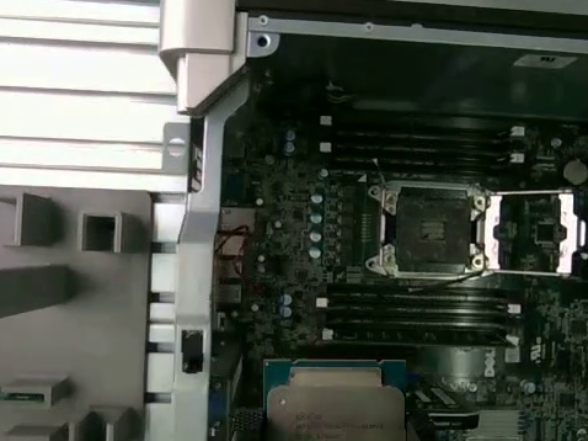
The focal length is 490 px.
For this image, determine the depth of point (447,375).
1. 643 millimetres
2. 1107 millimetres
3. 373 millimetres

3

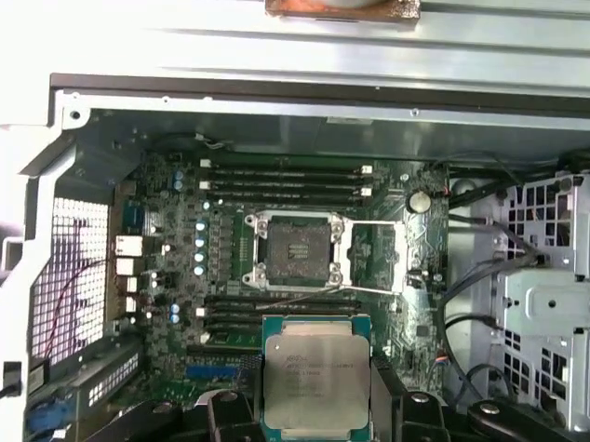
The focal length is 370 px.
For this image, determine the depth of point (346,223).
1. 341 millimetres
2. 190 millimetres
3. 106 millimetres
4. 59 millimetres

1

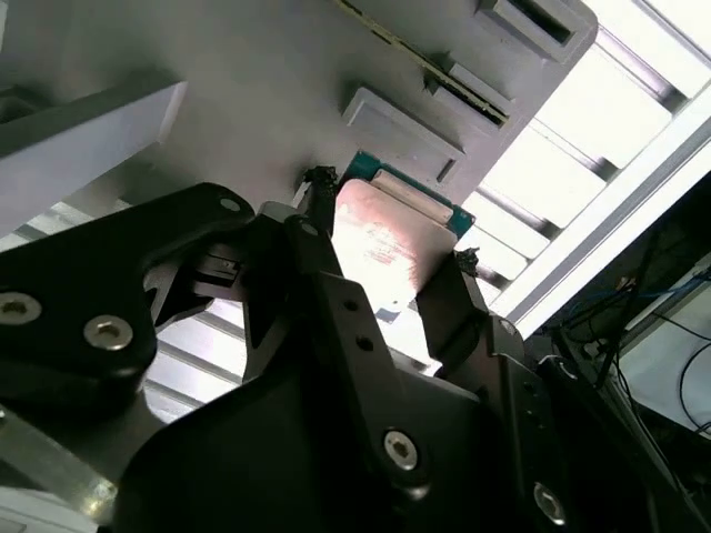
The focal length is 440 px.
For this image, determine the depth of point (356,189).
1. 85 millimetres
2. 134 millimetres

2

